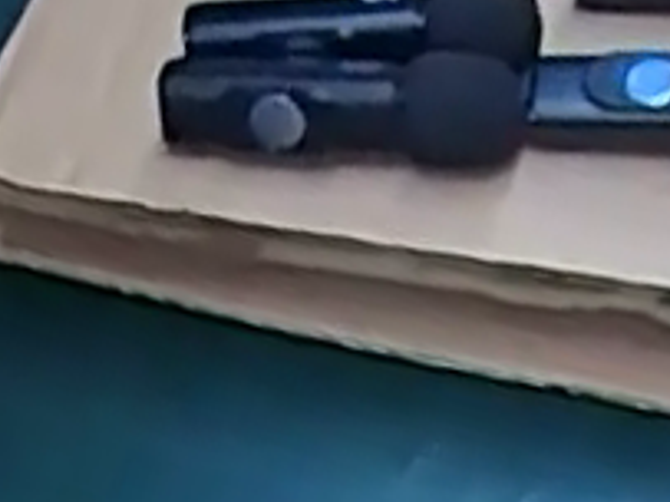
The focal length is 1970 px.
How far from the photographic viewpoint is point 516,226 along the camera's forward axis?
0.346m

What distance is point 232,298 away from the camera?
0.393 metres

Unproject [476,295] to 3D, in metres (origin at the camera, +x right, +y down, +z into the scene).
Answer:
(0.027, 0.008, 0.373)

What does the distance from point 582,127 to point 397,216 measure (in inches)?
1.44

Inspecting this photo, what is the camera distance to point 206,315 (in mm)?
398

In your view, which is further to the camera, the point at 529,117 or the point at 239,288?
the point at 239,288

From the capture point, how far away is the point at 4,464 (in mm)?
379

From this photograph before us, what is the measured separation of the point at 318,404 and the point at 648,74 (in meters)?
0.094

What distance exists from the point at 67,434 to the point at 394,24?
102 millimetres

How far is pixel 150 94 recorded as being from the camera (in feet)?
1.190

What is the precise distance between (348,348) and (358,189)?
4.7 centimetres

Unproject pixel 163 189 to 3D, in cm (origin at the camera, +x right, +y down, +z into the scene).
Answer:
(-3.1, -1.1, 36.2)

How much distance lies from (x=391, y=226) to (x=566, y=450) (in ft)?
0.191

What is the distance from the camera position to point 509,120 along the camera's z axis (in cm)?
35.1

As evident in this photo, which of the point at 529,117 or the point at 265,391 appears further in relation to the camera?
the point at 265,391

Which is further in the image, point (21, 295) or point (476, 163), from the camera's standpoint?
point (21, 295)

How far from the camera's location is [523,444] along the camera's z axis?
1.229 feet

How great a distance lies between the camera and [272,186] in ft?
1.172

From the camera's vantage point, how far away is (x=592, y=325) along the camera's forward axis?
14.50 inches

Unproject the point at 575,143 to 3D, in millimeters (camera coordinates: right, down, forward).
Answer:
(43, -19, 354)

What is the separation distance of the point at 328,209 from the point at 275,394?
0.162 ft
